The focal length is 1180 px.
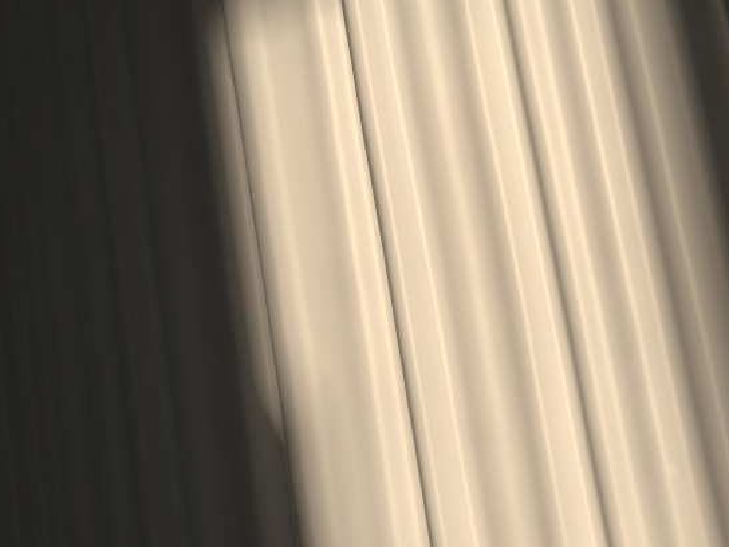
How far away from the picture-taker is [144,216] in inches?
221

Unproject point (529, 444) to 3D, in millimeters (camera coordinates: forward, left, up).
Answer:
(4421, -617, -632)

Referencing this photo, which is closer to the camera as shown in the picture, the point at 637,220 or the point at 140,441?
the point at 637,220

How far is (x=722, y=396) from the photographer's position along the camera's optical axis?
163 inches

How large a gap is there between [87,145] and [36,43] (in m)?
0.68

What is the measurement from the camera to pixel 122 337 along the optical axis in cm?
536

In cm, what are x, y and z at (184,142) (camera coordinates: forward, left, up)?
(553, 82, 59)

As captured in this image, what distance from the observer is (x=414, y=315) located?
4.72 metres

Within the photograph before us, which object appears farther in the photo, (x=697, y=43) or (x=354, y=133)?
(x=354, y=133)

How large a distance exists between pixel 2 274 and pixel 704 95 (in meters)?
3.35

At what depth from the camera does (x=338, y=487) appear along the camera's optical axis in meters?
4.75

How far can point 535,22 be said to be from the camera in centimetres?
484

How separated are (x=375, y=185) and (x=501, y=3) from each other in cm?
84

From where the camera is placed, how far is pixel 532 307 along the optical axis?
15.0 ft

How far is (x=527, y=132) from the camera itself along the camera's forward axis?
479 cm

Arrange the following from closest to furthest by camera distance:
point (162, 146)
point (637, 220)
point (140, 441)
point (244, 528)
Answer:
point (637, 220) → point (244, 528) → point (140, 441) → point (162, 146)

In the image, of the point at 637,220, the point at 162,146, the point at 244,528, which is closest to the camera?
the point at 637,220

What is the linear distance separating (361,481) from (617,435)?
103cm

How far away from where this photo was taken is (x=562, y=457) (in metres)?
4.37

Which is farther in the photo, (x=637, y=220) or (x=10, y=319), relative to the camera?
(x=10, y=319)

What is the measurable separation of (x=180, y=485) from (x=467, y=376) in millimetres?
1443

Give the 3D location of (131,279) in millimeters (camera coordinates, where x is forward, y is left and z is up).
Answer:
(5466, 1072, -20)

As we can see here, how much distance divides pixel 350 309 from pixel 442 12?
1227 millimetres
